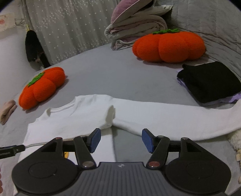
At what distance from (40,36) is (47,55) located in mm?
533

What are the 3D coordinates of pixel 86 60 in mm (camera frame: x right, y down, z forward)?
(-278, -357, 839)

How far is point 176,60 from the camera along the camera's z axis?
0.394m

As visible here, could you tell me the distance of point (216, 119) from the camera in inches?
7.47

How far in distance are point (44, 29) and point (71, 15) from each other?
706mm

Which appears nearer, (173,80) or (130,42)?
(173,80)

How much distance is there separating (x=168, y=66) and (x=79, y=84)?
1.360ft

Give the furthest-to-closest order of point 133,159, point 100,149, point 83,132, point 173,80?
1. point 173,80
2. point 83,132
3. point 100,149
4. point 133,159

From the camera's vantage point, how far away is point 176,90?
30.3cm

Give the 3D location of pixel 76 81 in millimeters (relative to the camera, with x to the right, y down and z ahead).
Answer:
(-235, -123, 558)

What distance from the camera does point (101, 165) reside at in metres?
0.056

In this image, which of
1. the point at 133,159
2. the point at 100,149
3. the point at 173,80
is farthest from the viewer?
the point at 173,80

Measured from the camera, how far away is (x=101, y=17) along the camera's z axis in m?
1.734

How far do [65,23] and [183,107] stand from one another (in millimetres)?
2617

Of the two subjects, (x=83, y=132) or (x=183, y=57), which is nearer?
(x=83, y=132)

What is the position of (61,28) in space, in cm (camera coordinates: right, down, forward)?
(-127.9, -163.5, 174.5)

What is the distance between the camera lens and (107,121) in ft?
0.834

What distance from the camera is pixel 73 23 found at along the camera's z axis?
1729mm

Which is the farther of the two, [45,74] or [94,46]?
[94,46]

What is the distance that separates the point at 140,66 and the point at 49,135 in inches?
17.74

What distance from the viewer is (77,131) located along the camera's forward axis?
26.8 centimetres

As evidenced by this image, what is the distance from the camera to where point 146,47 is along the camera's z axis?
16.71 inches

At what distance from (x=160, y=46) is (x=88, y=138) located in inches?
16.97
